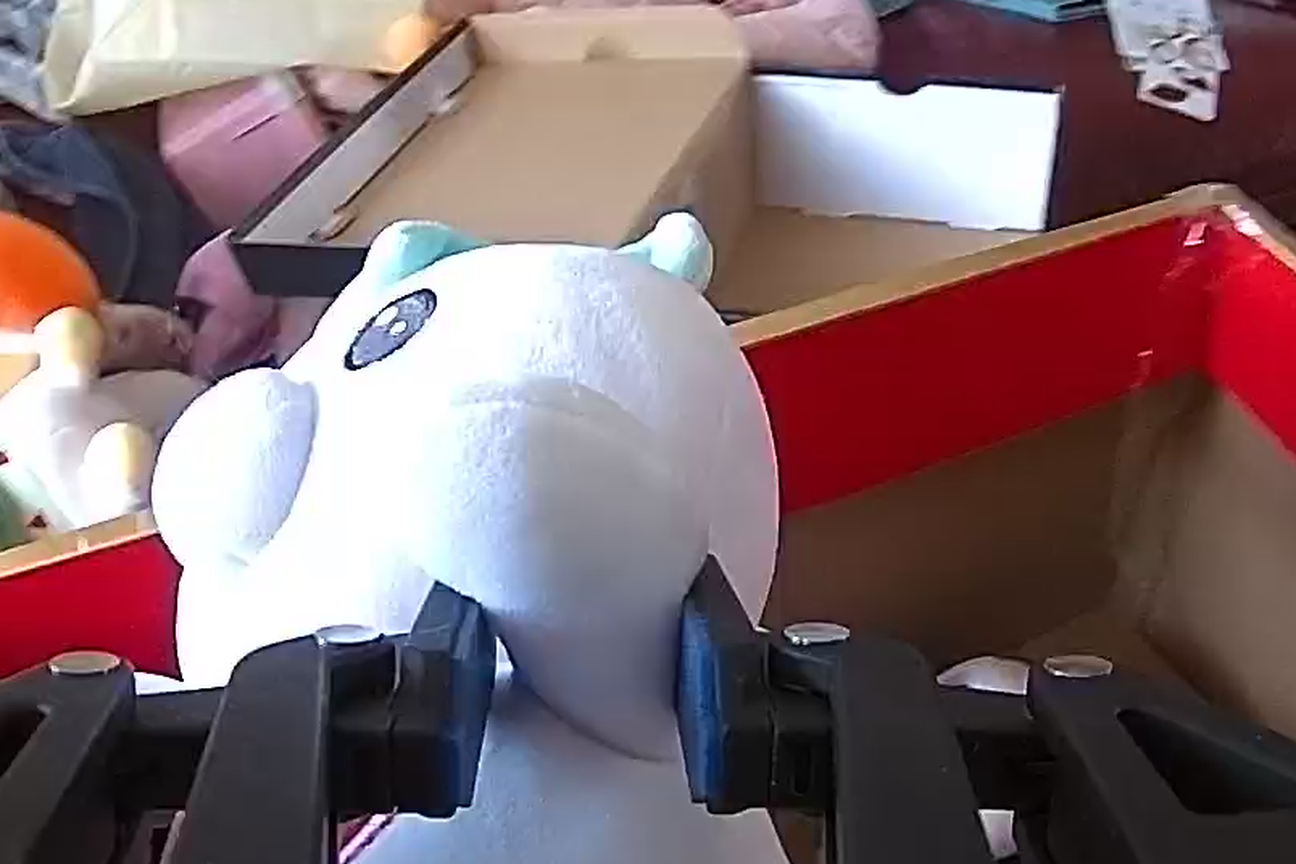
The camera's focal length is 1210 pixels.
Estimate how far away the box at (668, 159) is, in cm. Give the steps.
Physical size ~ 45.7 cm
Edge pixels: (330, 146), (1051, 175)
Apparent size = sqrt((1051 - 330)**2 + (175 - 146)**2) = 722 px
Distance from the camera = focal length * physical size / apparent size = 1210 * 45.7 / 722 = 76.6 cm
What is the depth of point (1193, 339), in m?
0.390
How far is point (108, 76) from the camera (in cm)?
84.9
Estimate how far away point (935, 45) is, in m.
1.229
